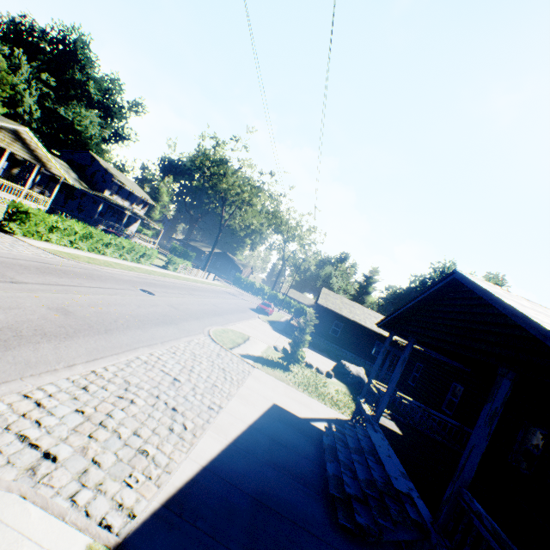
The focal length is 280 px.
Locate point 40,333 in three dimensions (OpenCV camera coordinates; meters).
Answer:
(-6.41, 1.59, 7.53)

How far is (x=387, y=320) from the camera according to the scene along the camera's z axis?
40.4 feet

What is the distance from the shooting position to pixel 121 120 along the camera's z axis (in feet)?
185

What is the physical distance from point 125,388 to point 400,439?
30.4 ft

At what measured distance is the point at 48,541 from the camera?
128 inches

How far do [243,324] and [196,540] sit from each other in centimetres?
1876

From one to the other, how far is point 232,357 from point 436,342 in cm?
862

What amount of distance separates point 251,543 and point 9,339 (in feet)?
22.9

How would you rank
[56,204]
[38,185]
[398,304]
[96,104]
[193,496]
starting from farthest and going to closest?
[398,304]
[96,104]
[56,204]
[38,185]
[193,496]

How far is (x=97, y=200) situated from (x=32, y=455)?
4543 centimetres

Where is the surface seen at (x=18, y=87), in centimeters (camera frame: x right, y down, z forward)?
(-3851, -2819, 4128)

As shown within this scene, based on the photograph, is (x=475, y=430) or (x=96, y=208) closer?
(x=475, y=430)

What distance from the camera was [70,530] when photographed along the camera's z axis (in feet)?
11.3

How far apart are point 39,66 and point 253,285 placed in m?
54.8

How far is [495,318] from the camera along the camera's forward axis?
6.41 m

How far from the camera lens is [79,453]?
179 inches

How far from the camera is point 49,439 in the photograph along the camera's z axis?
455 centimetres

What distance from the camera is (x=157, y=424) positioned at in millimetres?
6172

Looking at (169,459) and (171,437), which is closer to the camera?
(169,459)

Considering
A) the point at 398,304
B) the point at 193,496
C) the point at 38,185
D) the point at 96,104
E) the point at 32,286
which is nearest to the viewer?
the point at 193,496

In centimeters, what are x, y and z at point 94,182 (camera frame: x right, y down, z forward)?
(-2748, -1410, 4197)

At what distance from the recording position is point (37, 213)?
16.5 metres

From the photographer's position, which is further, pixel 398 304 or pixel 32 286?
pixel 398 304
